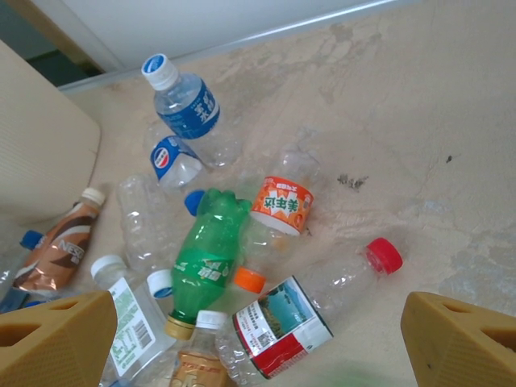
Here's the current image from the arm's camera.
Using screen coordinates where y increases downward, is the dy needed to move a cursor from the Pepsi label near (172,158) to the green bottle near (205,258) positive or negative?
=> positive
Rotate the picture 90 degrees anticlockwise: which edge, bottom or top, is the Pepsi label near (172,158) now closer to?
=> bottom
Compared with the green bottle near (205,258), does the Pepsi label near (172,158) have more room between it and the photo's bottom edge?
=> yes
